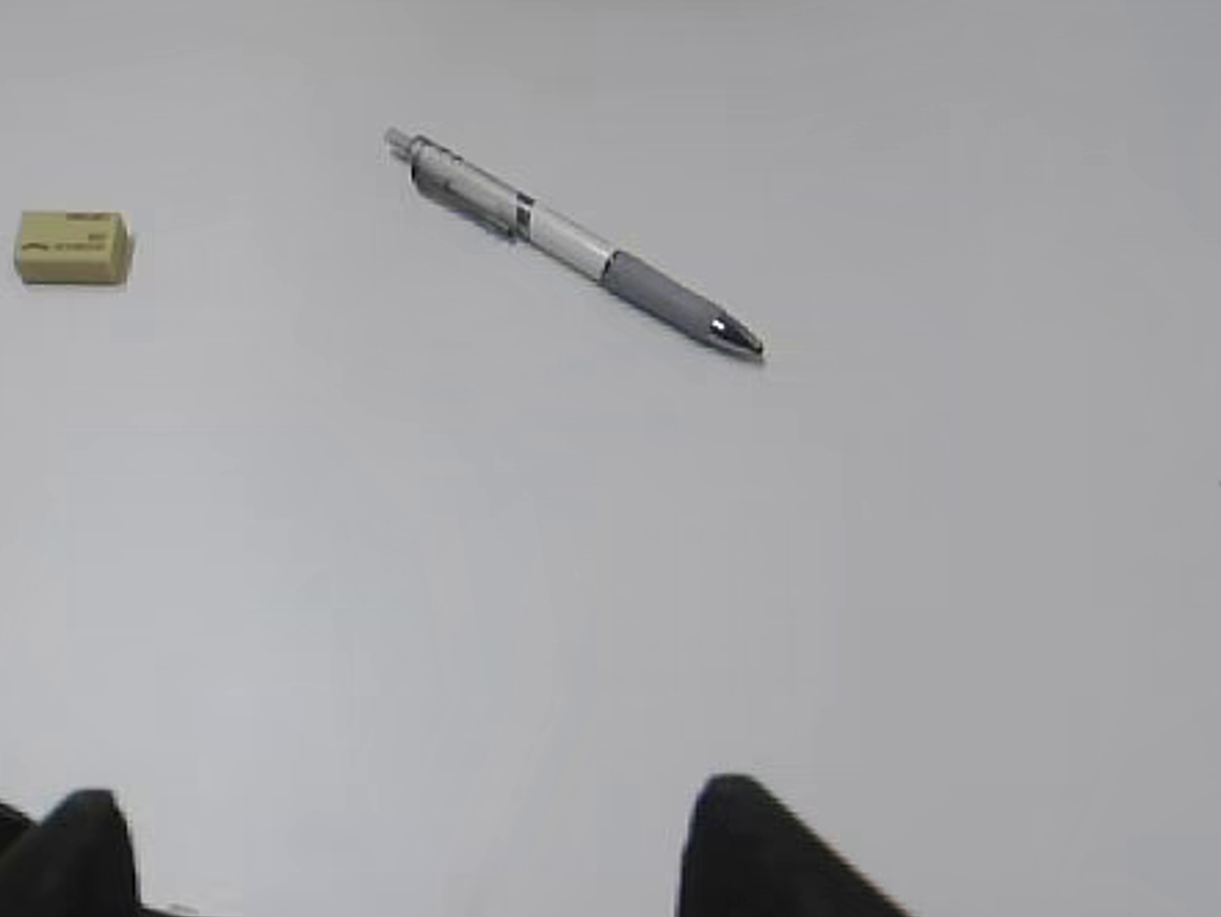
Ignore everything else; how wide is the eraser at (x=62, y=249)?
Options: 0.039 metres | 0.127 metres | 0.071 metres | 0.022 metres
0.022 metres
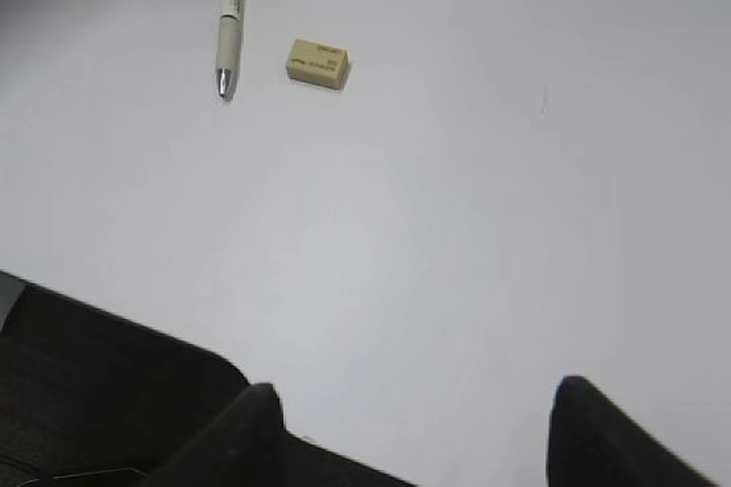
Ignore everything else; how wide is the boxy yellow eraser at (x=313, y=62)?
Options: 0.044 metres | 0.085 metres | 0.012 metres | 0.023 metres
0.023 metres
